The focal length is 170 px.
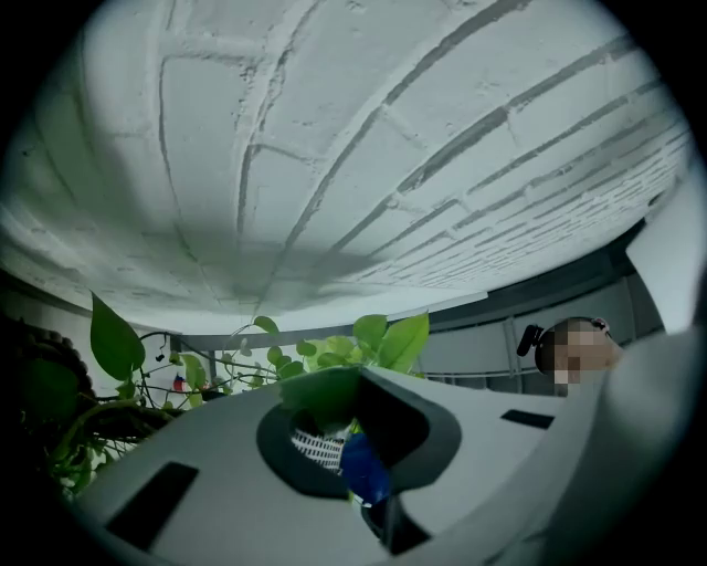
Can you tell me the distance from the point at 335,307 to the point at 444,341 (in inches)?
78.96

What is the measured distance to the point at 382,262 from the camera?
33.1 centimetres

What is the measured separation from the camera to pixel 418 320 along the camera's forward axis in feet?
1.233

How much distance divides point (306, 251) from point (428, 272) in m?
0.359

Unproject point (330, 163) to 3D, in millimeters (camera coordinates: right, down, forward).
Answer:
(-16, -94, 114)

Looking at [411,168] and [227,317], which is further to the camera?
[227,317]

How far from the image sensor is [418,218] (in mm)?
201

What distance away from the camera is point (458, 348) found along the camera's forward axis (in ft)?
6.191

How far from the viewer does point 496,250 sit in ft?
1.187

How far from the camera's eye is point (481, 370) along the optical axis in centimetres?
159.1

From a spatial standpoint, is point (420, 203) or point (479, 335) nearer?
point (420, 203)

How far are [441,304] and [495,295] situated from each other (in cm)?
90.6

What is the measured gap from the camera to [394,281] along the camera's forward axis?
1.606 ft

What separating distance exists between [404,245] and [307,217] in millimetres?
172

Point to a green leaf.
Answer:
[320,395]

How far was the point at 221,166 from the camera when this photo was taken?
0.092 metres

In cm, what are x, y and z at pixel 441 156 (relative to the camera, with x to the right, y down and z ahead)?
(7.7, -10.8, 11.3)

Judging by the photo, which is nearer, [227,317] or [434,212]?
[434,212]
